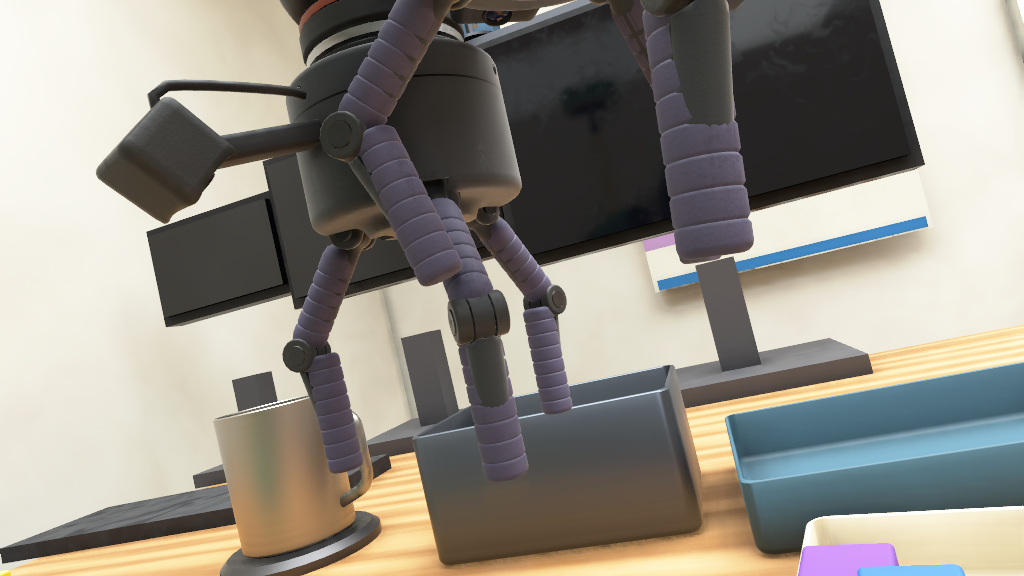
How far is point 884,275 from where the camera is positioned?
2134 mm

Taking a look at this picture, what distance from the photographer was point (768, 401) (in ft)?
2.60

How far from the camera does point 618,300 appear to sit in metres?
2.38

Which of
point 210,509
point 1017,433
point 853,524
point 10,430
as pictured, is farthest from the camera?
point 10,430

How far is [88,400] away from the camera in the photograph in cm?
130.1

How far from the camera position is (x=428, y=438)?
0.48 metres

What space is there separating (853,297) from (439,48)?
2279 millimetres

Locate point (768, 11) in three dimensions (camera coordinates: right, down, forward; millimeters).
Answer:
(368, -397, 913)

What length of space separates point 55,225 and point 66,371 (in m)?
0.31

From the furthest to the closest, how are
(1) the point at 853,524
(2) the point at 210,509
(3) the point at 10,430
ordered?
(3) the point at 10,430
(2) the point at 210,509
(1) the point at 853,524

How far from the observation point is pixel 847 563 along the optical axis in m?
0.23

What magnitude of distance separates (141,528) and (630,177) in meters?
0.85

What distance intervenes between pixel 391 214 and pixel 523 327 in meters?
2.31

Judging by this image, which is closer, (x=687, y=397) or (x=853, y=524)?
(x=853, y=524)

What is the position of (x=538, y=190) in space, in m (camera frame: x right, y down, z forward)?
(0.042, -0.155, 1.008)

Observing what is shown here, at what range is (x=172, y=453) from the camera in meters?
1.46

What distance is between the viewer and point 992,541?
289 mm

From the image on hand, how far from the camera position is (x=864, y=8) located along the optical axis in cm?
88.0

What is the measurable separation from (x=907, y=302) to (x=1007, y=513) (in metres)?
2.13

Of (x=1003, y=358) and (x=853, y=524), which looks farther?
(x=1003, y=358)

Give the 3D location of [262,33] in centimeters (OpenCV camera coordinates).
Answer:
(-88.3, -90.0, 224.9)

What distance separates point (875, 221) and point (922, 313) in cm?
35.0

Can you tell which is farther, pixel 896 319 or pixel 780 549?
pixel 896 319
